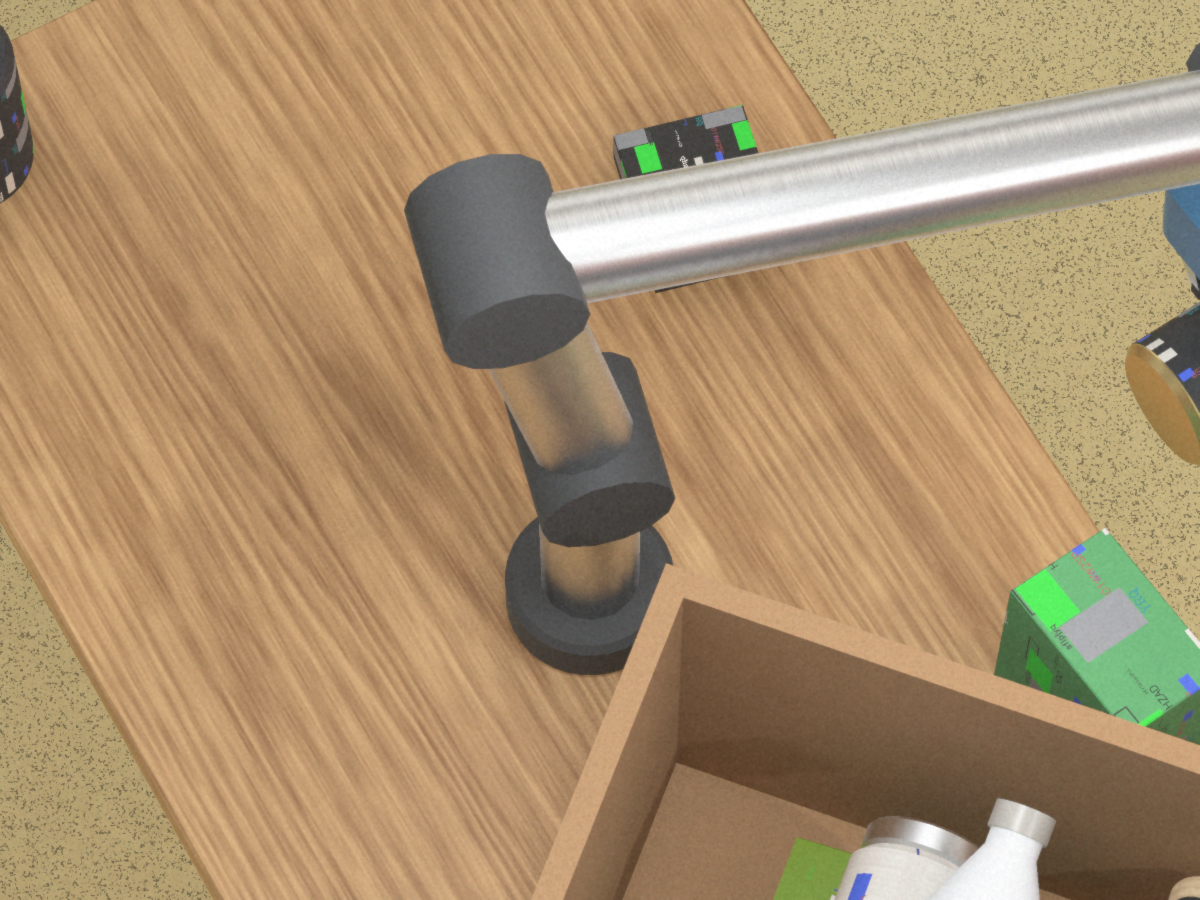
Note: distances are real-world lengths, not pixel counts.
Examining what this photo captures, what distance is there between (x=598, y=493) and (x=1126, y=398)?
40.93 inches

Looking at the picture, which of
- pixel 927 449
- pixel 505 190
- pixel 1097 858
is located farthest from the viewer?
pixel 927 449

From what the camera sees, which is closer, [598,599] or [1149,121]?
[1149,121]

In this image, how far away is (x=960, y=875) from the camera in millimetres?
2294

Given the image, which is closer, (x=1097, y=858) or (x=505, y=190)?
(x=505, y=190)

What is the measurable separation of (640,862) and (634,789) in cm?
12.1

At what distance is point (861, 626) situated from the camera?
8.441 ft

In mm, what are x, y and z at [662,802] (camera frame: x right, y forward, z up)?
(33, 2527, -184)

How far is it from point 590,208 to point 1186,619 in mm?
1172

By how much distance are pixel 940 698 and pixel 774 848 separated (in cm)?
21.4

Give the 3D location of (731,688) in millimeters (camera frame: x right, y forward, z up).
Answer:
(66, 2420, -119)

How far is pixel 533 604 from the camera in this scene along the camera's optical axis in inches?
100.00

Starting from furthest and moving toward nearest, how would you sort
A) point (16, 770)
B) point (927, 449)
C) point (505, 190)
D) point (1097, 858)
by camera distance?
point (16, 770)
point (927, 449)
point (1097, 858)
point (505, 190)

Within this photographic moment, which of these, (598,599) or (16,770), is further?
(16,770)

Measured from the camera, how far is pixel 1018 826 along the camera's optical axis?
2295 millimetres

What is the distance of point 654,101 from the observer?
270.8 centimetres

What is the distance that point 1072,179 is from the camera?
2.242 m

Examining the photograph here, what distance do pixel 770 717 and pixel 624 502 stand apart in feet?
0.460

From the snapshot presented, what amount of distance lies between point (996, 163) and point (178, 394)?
583 millimetres

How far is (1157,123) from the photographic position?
7.379ft

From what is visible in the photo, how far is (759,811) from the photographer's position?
8.284 ft

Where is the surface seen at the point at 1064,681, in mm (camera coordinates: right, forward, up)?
(230, 2401, -115)

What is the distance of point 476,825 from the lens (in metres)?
2.525
